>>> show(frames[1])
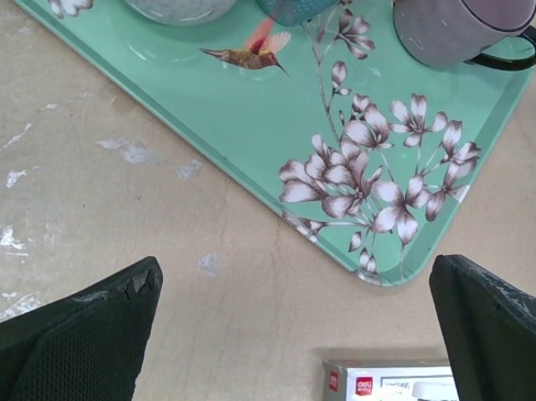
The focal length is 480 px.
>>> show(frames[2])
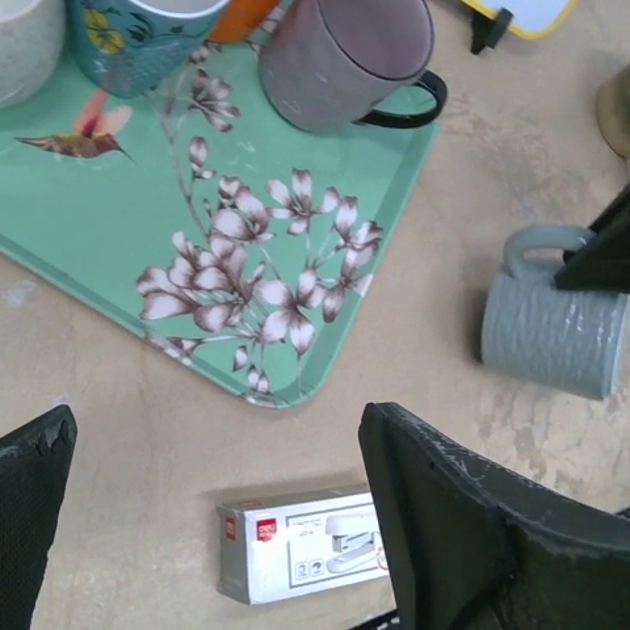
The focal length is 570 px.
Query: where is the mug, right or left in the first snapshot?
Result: right
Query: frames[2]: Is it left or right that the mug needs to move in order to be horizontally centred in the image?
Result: left
